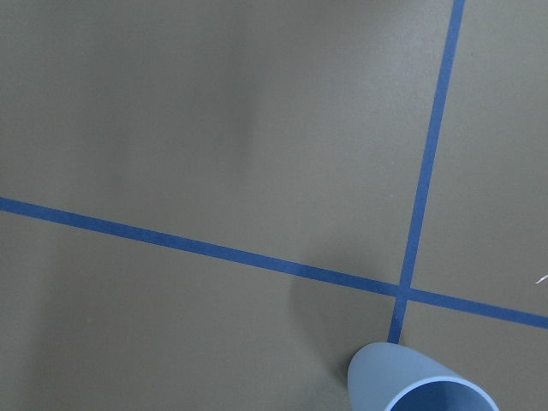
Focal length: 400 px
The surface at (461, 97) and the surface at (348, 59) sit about 0.104 m from each other.
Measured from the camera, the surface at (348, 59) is 0.336 m away.
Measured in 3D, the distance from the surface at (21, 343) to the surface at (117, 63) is 0.233 m.
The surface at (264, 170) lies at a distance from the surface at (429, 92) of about 0.157 m.
